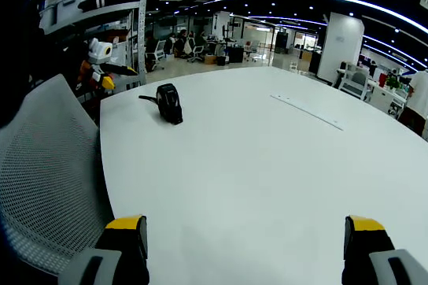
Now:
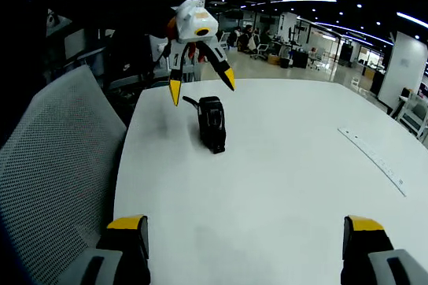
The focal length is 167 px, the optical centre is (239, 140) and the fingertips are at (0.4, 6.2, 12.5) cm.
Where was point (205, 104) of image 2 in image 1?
[162, 89]
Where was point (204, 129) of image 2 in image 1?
[165, 109]
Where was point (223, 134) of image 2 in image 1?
[180, 109]
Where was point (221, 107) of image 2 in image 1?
[175, 89]
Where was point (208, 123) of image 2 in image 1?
[168, 102]
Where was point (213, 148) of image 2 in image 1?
[174, 121]
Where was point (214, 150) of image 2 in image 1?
[174, 123]
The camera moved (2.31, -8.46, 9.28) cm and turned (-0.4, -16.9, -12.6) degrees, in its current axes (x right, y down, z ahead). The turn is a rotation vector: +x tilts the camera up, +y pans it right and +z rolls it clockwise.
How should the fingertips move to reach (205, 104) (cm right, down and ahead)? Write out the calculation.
In image 1: (162, 89)
Lens distortion: too large to triangulate
Depth ≈ 31.4 cm
Right of the camera ≈ -6.6 cm
Down from the camera ≈ -7.0 cm
Offset = (right, down, depth) - fingertips = (-6.6, -7.0, 31.4) - (0.4, 6.2, 12.5) = (-7.0, -13.2, 18.9) cm
Between the fingers? no
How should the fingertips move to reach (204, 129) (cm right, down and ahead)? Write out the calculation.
In image 1: (165, 109)
Lens distortion: too large to triangulate
Depth ≈ 32.4 cm
Right of the camera = (x - centre x) × depth / focal length = (204 - 239) × 32.4 / 167 = -6.8 cm
Down from the camera = (y - centre y) × depth / focal length = (129 - 140) × 32.4 / 167 = -2.1 cm
Offset = (right, down, depth) - fingertips = (-6.8, -2.1, 32.4) - (0.4, 6.2, 12.5) = (-7.2, -8.3, 19.9) cm
Between the fingers? no
